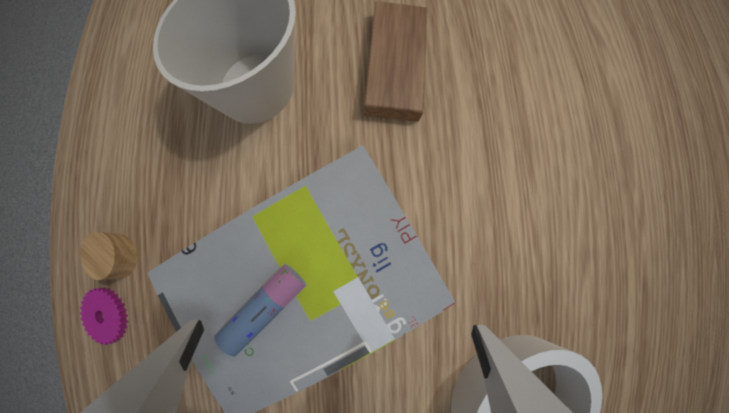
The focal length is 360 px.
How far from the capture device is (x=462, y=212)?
0.243m

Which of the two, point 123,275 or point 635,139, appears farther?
point 635,139

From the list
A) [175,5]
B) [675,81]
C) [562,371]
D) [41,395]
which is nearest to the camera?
[175,5]

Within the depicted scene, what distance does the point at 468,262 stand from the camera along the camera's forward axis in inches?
9.38

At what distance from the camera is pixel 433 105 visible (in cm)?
25.2

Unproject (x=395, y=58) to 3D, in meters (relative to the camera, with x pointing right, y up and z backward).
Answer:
(0.021, 0.101, -0.235)

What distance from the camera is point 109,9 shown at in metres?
0.257

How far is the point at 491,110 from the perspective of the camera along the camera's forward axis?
0.253m

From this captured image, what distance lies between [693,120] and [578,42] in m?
0.161

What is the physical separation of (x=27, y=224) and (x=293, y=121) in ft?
4.495

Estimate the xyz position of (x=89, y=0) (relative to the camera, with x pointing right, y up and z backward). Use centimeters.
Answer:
(-115.1, 86.3, -104.9)

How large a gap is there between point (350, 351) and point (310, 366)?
0.088 ft

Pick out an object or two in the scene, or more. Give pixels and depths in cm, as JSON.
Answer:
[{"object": "book", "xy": [338, 268], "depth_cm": 22.1}, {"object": "battery", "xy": [260, 311], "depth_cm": 19.8}, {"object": "cup", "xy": [229, 53], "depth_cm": 23.5}, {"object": "block", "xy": [396, 62], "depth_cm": 23.4}, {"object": "gear", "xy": [111, 312], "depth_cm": 21.4}, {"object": "cylinder", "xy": [108, 255], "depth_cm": 20.1}]

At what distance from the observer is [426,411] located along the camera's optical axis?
224 mm

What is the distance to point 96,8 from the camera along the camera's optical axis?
25.7cm

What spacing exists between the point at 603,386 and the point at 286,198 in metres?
0.289

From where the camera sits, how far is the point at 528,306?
0.236m

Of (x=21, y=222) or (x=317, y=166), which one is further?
(x=21, y=222)
